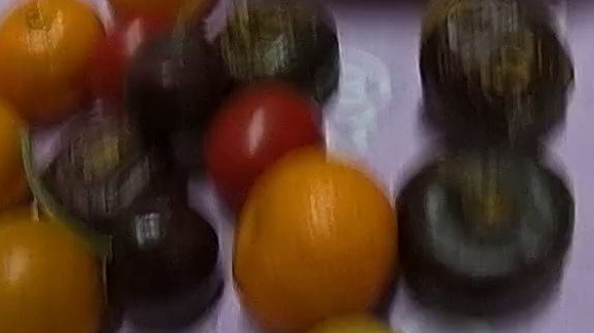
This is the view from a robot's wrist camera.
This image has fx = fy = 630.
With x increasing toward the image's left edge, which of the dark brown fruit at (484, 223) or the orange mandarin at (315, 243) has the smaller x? the dark brown fruit
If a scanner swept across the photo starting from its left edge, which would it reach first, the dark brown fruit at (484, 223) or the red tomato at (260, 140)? the red tomato
